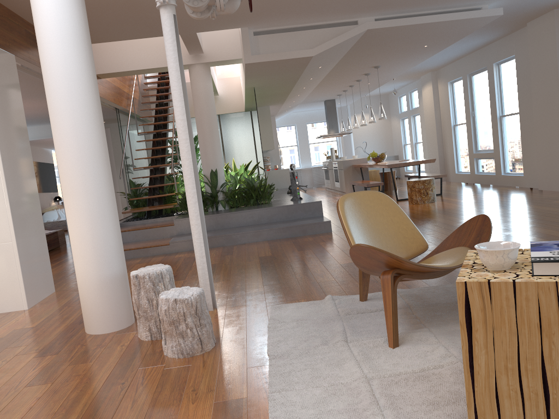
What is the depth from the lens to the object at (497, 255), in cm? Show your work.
Opposite edges: (474, 246), (520, 246)
Actual size across the line of sight ~ 16.2 cm
Apparent size = 520 - 474 = 46 px
Focal length ~ 480 px
Depth = focal length * actual size / apparent size = 480 * 16.2 / 46 = 169.0 cm
